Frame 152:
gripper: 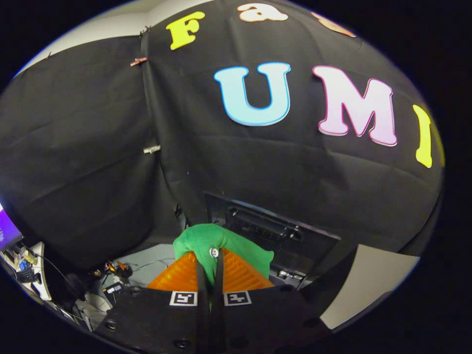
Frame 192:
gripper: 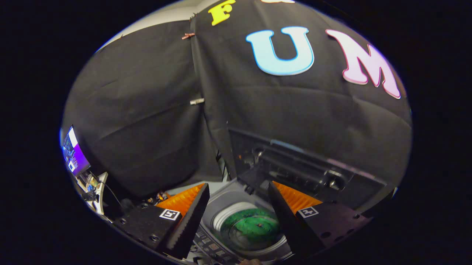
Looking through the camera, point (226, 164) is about 1120mm away.
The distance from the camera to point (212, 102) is 848mm.
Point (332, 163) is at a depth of 136mm.
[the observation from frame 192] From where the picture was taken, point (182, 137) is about 883mm away.
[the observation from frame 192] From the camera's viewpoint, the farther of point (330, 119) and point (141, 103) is point (141, 103).
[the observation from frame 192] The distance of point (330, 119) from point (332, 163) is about 408mm.
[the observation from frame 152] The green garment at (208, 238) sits 131mm from the camera.
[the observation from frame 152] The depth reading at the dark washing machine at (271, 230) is 344mm.
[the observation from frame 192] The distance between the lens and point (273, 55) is 430mm.
